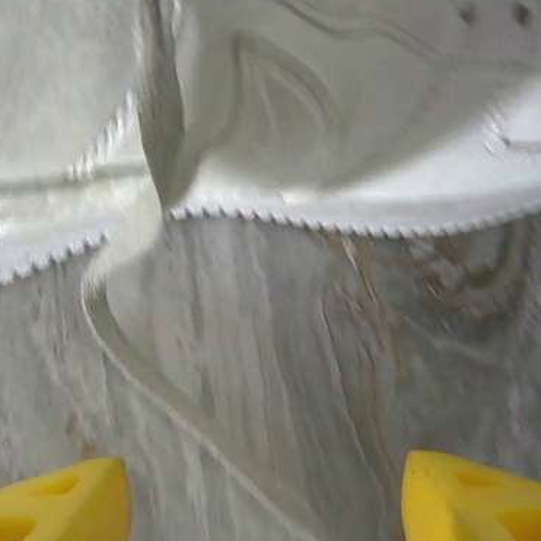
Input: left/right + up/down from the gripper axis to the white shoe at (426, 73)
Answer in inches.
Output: 1.2 inches right / 2.3 inches up
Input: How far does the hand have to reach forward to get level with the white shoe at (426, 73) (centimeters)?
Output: 4.3 centimeters
